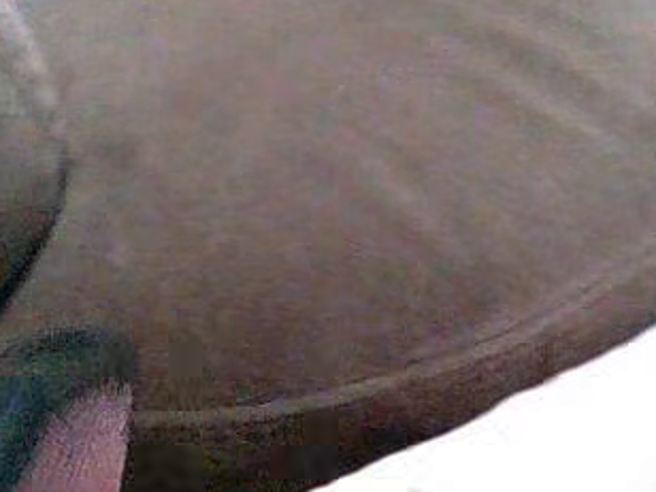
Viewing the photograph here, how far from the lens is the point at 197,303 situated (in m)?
0.34

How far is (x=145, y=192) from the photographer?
364 millimetres

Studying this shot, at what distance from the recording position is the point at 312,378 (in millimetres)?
327

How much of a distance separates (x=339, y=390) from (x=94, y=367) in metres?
0.24

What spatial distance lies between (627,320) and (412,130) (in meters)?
0.11

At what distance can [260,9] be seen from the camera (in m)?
0.41

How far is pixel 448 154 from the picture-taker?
34.4cm

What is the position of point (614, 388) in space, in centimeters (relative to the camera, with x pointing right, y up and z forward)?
(10.1, -5.1, 30.6)

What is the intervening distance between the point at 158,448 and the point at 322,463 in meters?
0.07

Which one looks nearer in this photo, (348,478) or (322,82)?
(348,478)

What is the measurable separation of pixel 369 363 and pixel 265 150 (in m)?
0.10

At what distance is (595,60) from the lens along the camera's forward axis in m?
0.36

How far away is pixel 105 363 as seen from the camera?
91 mm

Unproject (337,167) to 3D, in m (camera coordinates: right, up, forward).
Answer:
(0.004, 0.031, 0.348)

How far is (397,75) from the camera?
36.7cm

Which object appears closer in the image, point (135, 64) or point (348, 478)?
point (348, 478)

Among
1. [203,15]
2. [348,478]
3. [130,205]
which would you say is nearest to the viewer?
[348,478]

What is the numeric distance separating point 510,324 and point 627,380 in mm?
46

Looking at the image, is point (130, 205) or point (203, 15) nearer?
point (130, 205)

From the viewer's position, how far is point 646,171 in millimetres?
339

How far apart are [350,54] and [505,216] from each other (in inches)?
4.06

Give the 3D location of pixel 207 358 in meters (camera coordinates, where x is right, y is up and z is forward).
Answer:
(-0.046, -0.043, 0.333)

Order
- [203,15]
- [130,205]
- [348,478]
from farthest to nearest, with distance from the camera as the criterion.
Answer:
[203,15], [130,205], [348,478]
